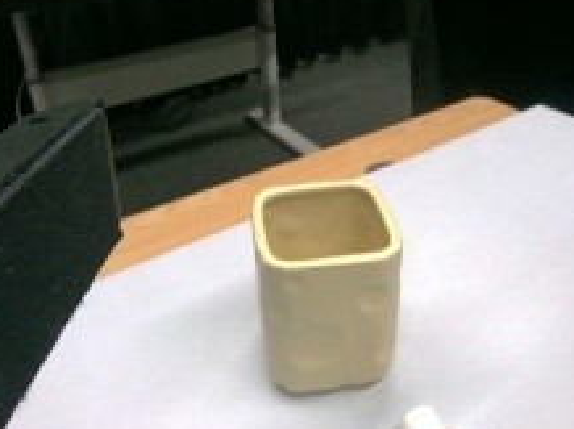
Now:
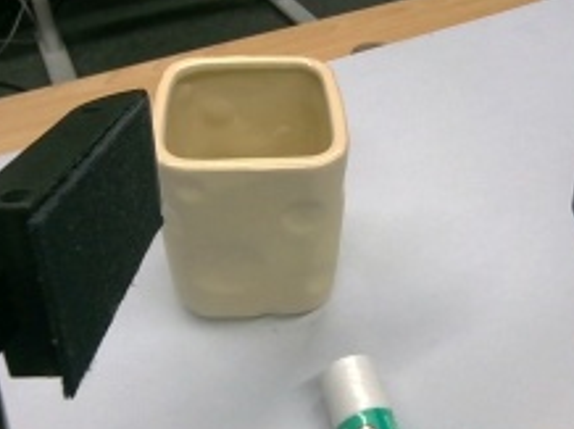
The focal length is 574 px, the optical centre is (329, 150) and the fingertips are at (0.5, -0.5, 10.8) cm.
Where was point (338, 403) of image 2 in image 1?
out of view
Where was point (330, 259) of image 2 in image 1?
[392, 334]
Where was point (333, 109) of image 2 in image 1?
[385, 216]
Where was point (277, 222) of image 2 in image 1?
[354, 304]
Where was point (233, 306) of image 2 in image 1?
[317, 380]
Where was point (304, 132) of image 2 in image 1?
[355, 238]
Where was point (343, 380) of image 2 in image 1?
[416, 426]
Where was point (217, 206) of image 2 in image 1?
[311, 295]
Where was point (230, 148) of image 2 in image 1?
[311, 252]
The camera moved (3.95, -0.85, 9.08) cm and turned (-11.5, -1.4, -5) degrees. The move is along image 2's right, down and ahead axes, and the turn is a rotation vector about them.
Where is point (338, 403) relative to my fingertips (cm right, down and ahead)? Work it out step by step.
In image 1: out of view, so can't triangulate
Estimated depth ~ 24.1 cm
Right of the camera = (x - centre x) * depth / focal length = (338 - 329) * 24.1 / 574 = 0.4 cm
Down from the camera = (y - centre y) * depth / focal length = (403 - 150) * 24.1 / 574 = 10.6 cm
Offset = (right, down, depth) - fingertips = (0.4, 10.6, 24.1) - (0.5, -0.5, 10.8) = (-0.1, 11.1, 13.3) cm
Between the fingers? no
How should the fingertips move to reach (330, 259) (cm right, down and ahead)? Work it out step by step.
In image 1: (392, 334)
Lens distortion: small
Corrected for the turn = (392, 334) rotated by (11.5, 1.4, 5) degrees = (393, 219)
Disparity in x = 393 - 330 = 63 px
Pixels from centre = 393 - 329 = 64 px
Depth = (focal length * move right - pixels from centre * move ahead) / disparity = (574 * 3.95 - 64 * 9.08) / 63 = (2267.3 - 581.12) / 63 = 1686.18 / 63 = 26.8 cm
Right of the camera = (x - centre x) * depth / focal length = (330 - 329) * 26.8 / 574 = 0.0 cm
Down from the camera = (y - centre y) * depth / focal length = (259 - 150) * 26.8 / 574 = 5.1 cm
Offset = (right, down, depth) - fingertips = (0.0, 5.1, 26.8) - (0.5, -0.5, 10.8) = (-0.5, 5.6, 16.0) cm
Between the fingers? no
